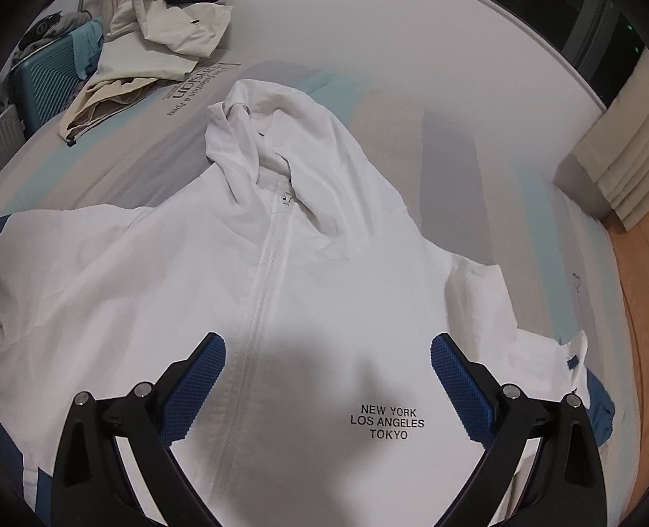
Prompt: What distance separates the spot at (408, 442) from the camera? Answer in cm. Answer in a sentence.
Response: Relative to the camera, the spot at (408, 442) sits at a depth of 16.7cm.

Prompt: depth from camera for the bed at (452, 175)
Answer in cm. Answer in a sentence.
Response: The bed at (452, 175) sits 43.0cm from the camera.

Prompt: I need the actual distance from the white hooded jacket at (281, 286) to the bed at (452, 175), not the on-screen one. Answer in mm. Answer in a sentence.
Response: Going straight from the white hooded jacket at (281, 286) to the bed at (452, 175) covers 397mm.

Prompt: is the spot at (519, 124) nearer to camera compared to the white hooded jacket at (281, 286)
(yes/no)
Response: no

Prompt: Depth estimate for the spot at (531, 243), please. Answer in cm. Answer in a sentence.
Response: Seen from the camera, the spot at (531, 243) lies at a depth of 40.4cm.

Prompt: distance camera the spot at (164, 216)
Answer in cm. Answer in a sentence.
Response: From the viewpoint of this photo, the spot at (164, 216) is 21.7cm away.

